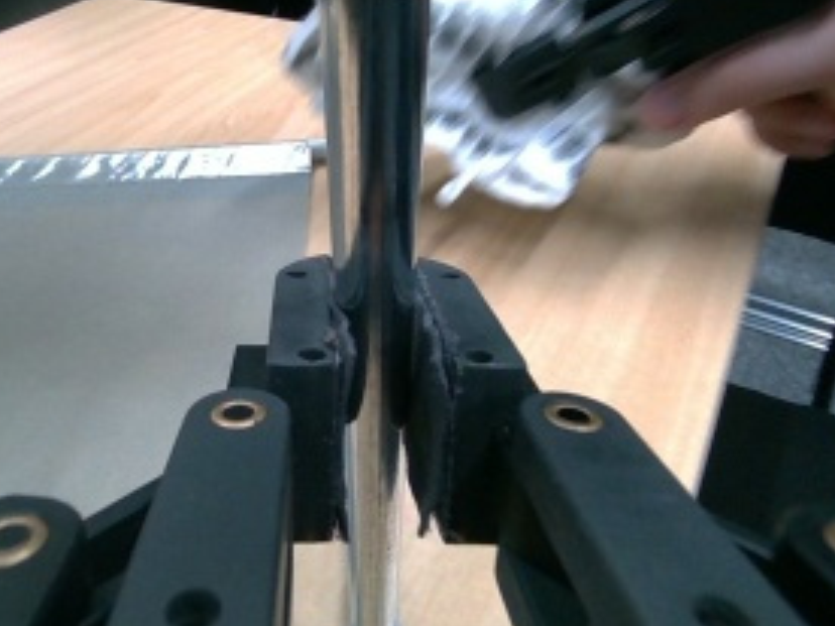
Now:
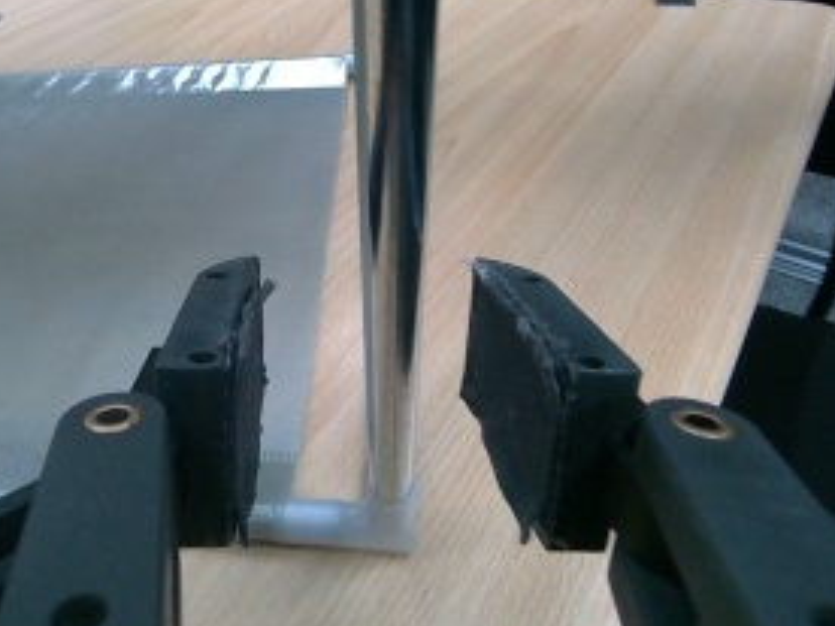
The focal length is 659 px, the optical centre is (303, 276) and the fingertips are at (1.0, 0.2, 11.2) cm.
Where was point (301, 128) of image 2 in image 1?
[267, 217]
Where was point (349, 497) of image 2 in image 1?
out of view
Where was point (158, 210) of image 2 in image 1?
[121, 311]
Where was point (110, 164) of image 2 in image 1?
[71, 260]
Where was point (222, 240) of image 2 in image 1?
[191, 340]
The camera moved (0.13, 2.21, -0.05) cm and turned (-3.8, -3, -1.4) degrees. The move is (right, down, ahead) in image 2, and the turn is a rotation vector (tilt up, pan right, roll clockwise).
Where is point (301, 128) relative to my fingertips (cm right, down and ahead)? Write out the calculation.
Same point in image 1: (267, 217)
Lens distortion: small
With the camera's turn undone = (267, 217) rotated by (3.8, 3, 1.4) degrees = (303, 172)
Parallax in y = 172 - 128 = 44 px
Pixels from centre = 172 - 276 = -104 px
Depth = (focal length · move down - pixels from centre · move ahead) / parallax = (659 · 2.21 - (-104) · (-0.05)) / 44 = (1456.39 - 5.2) / 44 = 1451.19 / 44 = 33.0 cm
Right of the camera = (x - centre x) · depth / focal length = (301 - 303) · 33.0 / 659 = -0.1 cm
Down from the camera = (y - centre y) · depth / focal length = (128 - 276) · 33.0 / 659 = -7.4 cm
Offset = (right, down, depth) - fingertips = (-0.1, -7.4, 33.0) - (1.0, 0.2, 11.2) = (-1.1, -7.6, 21.8) cm
If I closed now, would that point be between the fingertips? no
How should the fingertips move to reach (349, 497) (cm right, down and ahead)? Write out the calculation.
Same point in image 1: out of view, so can't triangulate
Estimated depth ≈ 18.0 cm
Right of the camera = (x - centre x) · depth / focal length = (349 - 303) · 18.0 / 659 = 1.3 cm
Down from the camera = (y - centre y) · depth / focal length = (497 - 276) · 18.0 / 659 = 6.0 cm
Offset = (right, down, depth) - fingertips = (1.3, 6.0, 18.0) - (1.0, 0.2, 11.2) = (0.3, 5.8, 6.8) cm
If I closed now, would that point be between the fingertips? no
